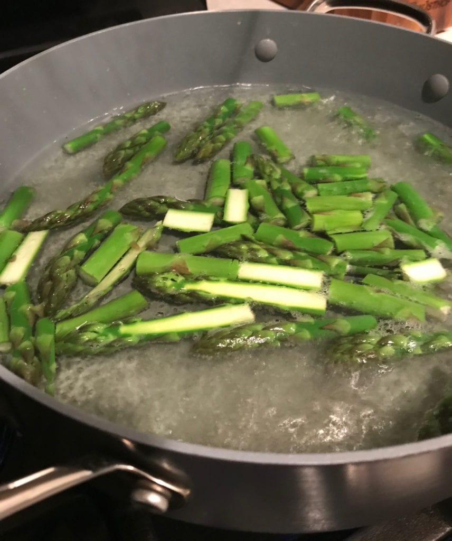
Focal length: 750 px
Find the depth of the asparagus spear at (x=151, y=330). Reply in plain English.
Its depth is about 34.8 centimetres.
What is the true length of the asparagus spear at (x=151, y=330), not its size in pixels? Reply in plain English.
I'd guess 9.2 centimetres.
